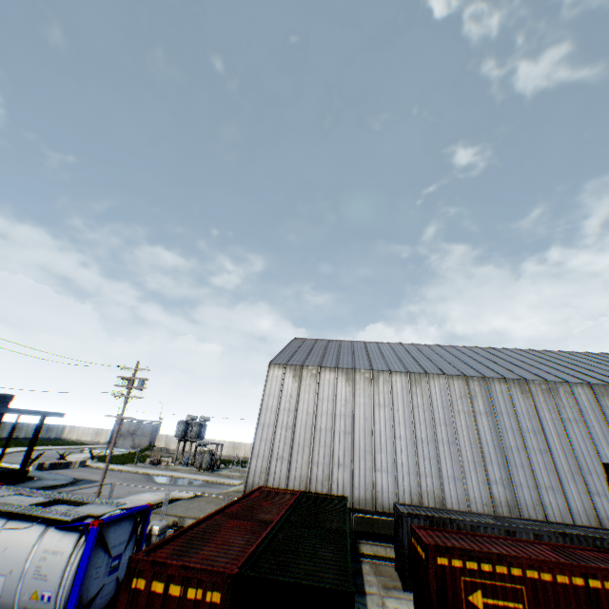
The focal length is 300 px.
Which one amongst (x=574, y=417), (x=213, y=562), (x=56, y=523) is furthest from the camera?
(x=574, y=417)

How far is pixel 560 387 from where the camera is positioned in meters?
22.8

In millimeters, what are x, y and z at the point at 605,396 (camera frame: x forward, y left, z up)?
(22156, -21914, -6681)

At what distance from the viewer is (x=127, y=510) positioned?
10.7m

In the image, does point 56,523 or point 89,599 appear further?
point 56,523

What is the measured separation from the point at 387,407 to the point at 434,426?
339 centimetres

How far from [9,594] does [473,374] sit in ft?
89.1

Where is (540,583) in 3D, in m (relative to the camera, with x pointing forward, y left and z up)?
(9.63, -7.48, -8.84)

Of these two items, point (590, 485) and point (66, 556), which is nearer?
point (66, 556)

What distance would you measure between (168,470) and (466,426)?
127ft

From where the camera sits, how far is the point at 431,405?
74.7ft

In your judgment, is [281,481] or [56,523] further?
[281,481]

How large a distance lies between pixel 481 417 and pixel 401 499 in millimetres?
8326

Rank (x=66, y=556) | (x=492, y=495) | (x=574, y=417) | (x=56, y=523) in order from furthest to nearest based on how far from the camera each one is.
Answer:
(x=574, y=417), (x=492, y=495), (x=56, y=523), (x=66, y=556)

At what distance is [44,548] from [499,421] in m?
25.2

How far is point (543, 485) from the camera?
1931cm

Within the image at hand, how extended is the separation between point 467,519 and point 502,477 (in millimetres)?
7440

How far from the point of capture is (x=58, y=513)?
32.0ft

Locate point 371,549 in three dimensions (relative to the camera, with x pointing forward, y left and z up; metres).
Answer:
(17.92, -3.95, -14.42)

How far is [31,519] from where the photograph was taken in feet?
32.4

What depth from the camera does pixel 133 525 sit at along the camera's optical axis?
11008mm

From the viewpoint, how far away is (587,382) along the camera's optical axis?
22.8 meters

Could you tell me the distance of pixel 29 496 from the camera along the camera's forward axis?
38.1 ft
